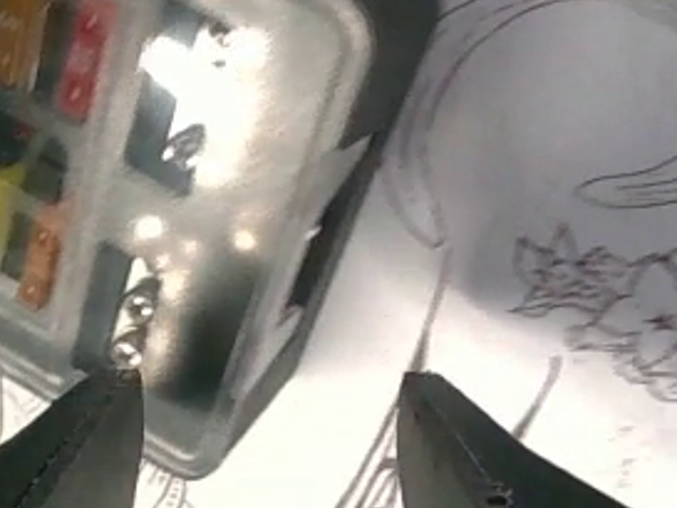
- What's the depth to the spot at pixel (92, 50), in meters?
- 0.137 meters.
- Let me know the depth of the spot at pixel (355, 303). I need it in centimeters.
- 17.7 centimeters.
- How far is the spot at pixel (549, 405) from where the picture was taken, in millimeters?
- 171 millimeters.
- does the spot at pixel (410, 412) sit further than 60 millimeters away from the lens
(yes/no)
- Yes.
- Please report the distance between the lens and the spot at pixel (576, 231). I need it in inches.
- 6.2 inches.
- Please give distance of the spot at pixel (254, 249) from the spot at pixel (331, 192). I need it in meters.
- 0.014 meters.
